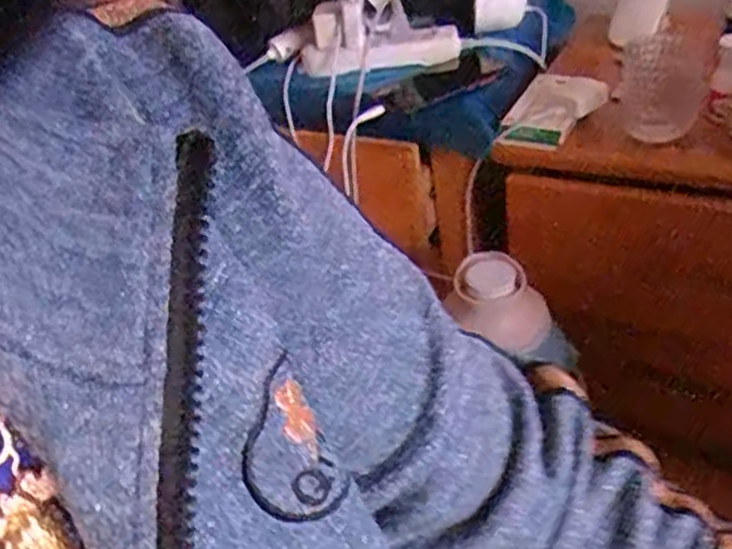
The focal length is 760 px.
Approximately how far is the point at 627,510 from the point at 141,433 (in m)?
0.207

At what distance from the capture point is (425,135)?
0.916 metres

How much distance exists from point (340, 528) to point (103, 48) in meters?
0.154

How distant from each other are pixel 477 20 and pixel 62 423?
0.891m

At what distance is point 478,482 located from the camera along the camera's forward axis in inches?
10.72

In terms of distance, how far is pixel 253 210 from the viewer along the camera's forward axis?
21.2cm

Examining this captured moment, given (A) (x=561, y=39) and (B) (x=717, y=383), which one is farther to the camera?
(A) (x=561, y=39)

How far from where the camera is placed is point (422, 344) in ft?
0.860

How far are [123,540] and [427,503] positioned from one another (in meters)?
0.127

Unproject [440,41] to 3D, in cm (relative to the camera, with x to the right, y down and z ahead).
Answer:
(9.2, -28.9, 93.7)

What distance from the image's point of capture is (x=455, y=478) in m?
0.267

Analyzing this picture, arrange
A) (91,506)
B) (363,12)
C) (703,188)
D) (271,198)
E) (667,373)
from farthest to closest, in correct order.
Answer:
(363,12) > (667,373) > (703,188) > (271,198) > (91,506)

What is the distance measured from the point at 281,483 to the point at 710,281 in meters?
0.669

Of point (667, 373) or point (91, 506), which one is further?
point (667, 373)

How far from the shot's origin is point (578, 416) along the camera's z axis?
11.87 inches

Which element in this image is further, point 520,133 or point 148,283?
point 520,133

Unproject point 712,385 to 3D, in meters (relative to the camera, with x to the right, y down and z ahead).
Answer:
(0.366, 0.117, 0.800)

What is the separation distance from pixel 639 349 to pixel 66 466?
0.768 metres

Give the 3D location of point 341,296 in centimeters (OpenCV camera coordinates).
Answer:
(-0.8, 0.7, 24.4)

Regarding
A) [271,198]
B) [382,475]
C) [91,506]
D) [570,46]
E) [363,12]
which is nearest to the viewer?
[91,506]

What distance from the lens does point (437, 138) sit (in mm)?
902

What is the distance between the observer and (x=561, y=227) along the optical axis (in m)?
0.828

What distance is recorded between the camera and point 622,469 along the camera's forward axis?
0.987ft
